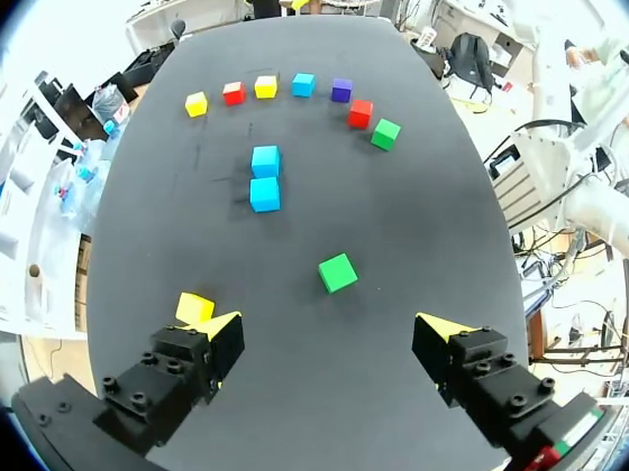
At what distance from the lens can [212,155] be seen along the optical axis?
31.3 cm

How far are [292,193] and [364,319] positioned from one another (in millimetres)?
173

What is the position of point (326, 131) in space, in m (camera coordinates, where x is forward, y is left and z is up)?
(0.325, -0.016, 0.153)

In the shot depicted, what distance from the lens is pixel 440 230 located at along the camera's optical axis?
27.6 centimetres

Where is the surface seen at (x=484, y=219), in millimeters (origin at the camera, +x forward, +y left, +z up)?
(282, -249, 23)

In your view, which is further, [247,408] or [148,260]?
[148,260]

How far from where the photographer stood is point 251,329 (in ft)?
0.788

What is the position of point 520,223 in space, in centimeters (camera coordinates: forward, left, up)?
(46.5, -56.2, 2.9)

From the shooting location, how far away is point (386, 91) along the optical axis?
364mm

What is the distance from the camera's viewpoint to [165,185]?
29.8 centimetres

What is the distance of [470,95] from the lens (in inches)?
51.98

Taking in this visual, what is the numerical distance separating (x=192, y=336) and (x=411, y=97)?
0.472 meters

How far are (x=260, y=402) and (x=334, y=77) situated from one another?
1.703 feet

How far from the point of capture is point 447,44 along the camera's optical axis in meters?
1.188

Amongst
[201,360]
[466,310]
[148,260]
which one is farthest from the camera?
[148,260]

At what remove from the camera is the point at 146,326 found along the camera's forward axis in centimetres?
23.4

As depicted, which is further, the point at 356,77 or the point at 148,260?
the point at 356,77

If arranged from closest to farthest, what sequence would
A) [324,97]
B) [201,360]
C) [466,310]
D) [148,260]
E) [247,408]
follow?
[201,360] → [247,408] → [466,310] → [148,260] → [324,97]

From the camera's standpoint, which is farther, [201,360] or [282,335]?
[282,335]

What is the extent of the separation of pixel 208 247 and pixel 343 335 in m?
0.188

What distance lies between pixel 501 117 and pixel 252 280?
233.4 cm

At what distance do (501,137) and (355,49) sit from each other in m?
1.676

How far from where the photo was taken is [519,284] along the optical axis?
249 millimetres
